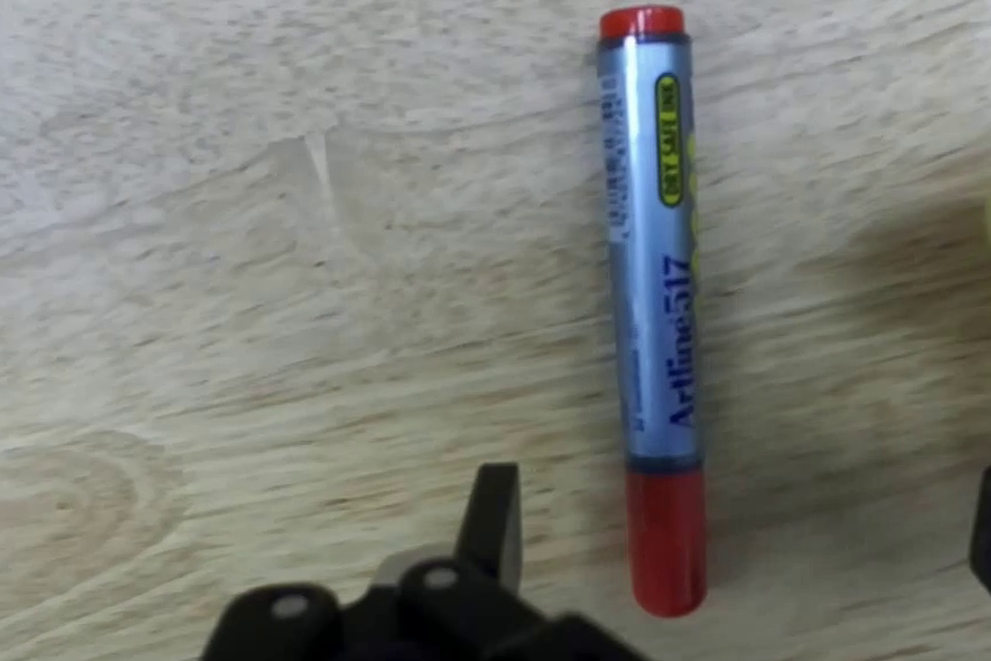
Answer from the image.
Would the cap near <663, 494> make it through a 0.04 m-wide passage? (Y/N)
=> Y
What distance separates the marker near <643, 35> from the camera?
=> 15.8 cm
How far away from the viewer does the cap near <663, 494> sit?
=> 18.3 cm
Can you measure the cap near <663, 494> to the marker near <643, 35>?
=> 9.2 cm
